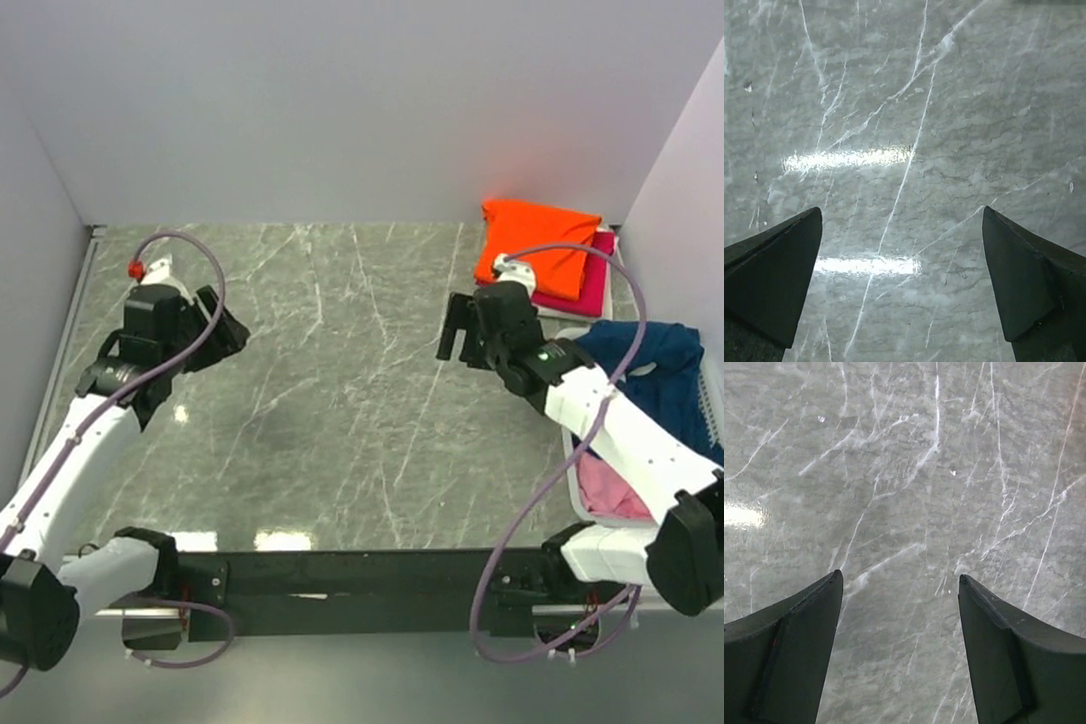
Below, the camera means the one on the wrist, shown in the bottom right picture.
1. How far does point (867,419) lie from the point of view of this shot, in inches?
13 in
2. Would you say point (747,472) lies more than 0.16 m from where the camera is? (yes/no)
Yes
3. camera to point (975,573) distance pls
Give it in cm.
41 cm
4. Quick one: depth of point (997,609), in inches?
4 in
